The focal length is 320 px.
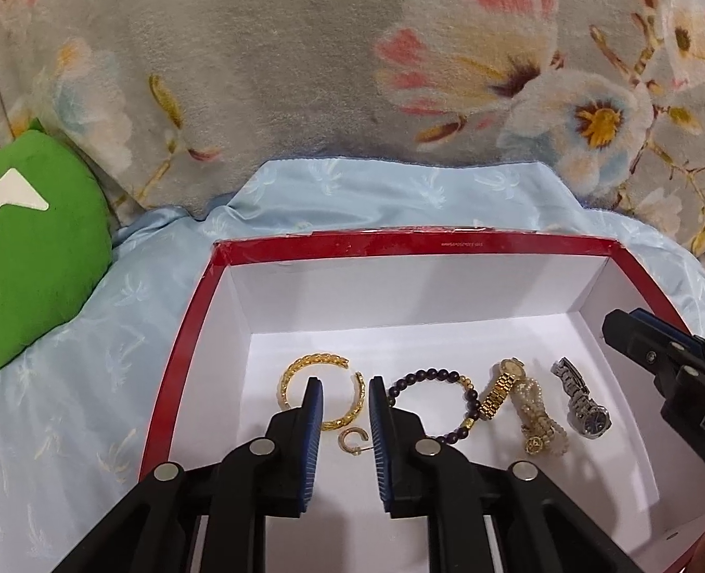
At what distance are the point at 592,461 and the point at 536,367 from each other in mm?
92

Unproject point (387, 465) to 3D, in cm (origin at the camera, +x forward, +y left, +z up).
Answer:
(7.2, -0.9, -4.5)

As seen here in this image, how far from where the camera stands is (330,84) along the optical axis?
265 millimetres

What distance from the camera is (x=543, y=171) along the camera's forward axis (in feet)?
0.950

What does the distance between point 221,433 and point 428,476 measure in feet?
0.467

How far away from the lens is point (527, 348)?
0.235 metres

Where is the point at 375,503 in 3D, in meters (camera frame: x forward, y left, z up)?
(0.155, -0.014, -0.125)

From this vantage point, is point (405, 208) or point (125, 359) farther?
point (405, 208)

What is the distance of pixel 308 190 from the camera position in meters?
0.316

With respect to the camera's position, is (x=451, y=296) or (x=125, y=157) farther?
(x=125, y=157)

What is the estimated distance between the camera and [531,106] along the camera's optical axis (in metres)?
0.260

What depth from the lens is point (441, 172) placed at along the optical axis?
0.324 metres

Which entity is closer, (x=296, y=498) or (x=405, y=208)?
(x=296, y=498)

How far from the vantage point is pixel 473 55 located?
22.6 cm

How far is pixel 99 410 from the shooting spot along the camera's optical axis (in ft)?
0.591

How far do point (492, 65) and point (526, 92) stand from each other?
4.8cm

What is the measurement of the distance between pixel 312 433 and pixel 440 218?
0.834ft
